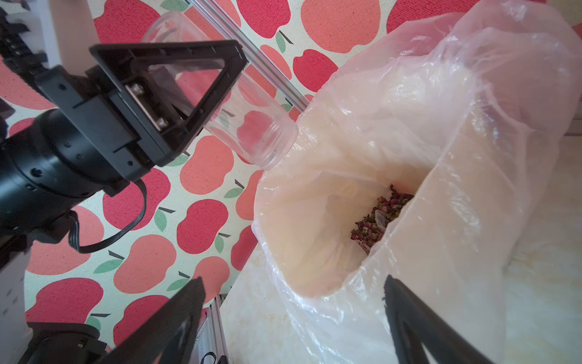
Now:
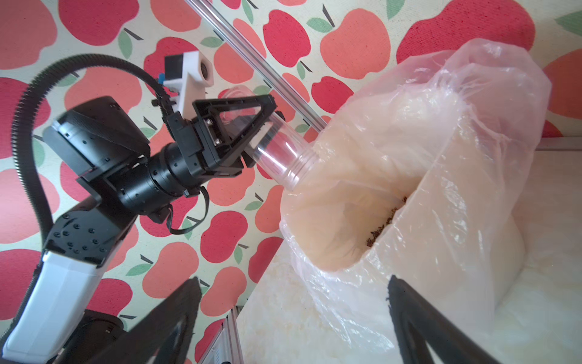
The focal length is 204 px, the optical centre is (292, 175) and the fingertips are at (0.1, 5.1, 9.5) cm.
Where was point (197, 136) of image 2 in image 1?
[121, 117]
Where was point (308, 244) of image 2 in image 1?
[282, 253]
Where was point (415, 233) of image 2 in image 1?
[411, 255]
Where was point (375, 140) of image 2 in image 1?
[362, 124]
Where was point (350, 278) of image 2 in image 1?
[330, 310]
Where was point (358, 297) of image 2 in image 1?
[339, 331]
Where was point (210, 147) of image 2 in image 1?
[150, 133]
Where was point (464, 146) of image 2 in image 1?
[478, 140]
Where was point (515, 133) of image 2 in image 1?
[539, 121]
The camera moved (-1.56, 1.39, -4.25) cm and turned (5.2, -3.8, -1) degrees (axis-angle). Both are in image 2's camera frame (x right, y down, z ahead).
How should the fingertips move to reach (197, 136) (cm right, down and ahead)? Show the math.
In image 1: (121, 117)
Lens distortion: small
Without the rotation = (121, 117) rotated by (-5.2, 3.8, 1) degrees = (147, 136)
Parallax in x = 147 - 197 = -50 px
Pixels from centre = 147 - 292 = -145 px
Depth = (focal length * move right - pixels from centre * move ahead) / parallax = (204 * (-1.56) - (-145) * (-4.25)) / (-50) = (-318.24 - 616.25) / (-50) = -934.49 / (-50) = 18.7 cm
Right of the camera: about -8.7 cm
Down from the camera: about -3.3 cm
Offset = (right, down, depth) - fingertips = (-8.7, -3.3, 18.7) - (0.1, 5.1, 9.5) = (-8.8, -8.4, 9.2) cm
If I closed now, would that point be between the fingertips? no
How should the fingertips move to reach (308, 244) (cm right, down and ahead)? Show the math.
In image 1: (282, 253)
Lens distortion: small
Without the rotation = (282, 253) rotated by (-5.2, 3.8, 1) degrees = (294, 275)
Parallax in y = 275 - 244 = 31 px
Pixels from centre = 275 - 175 = 100 px
Depth = (focal length * move down - pixels from centre * move ahead) / parallax = (204 * 1.39 - 100 * (-4.25)) / 31 = (283.56 - (-425)) / 31 = 708.56 / 31 = 22.9 cm
Right of the camera: about 1.8 cm
Down from the camera: about 7.3 cm
Offset = (right, down, depth) - fingertips = (1.8, 7.3, 22.9) - (0.1, 5.1, 9.5) = (1.7, 2.2, 13.4) cm
If I closed now, would that point be between the fingertips? no
